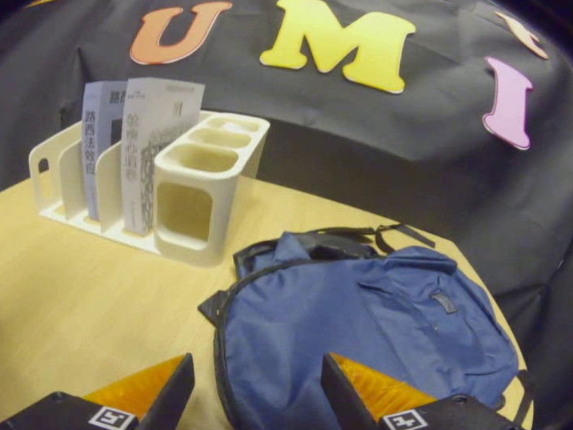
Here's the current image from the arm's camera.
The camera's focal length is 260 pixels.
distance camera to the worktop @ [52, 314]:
21 cm.
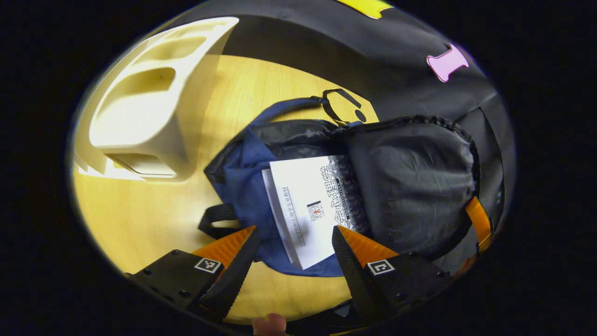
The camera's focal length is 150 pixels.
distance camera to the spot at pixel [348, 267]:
8 cm.
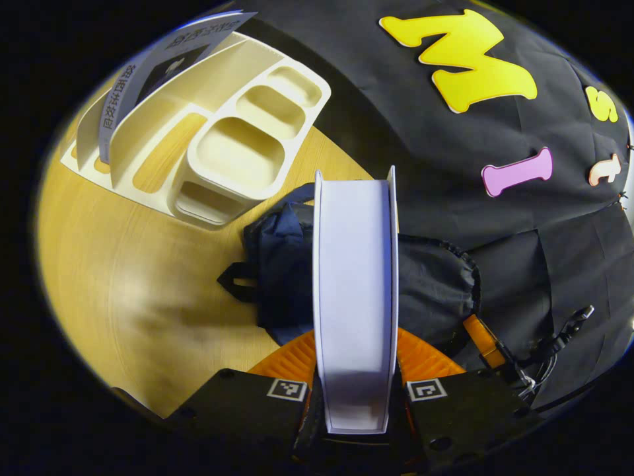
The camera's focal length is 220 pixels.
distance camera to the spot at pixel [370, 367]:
8 cm.
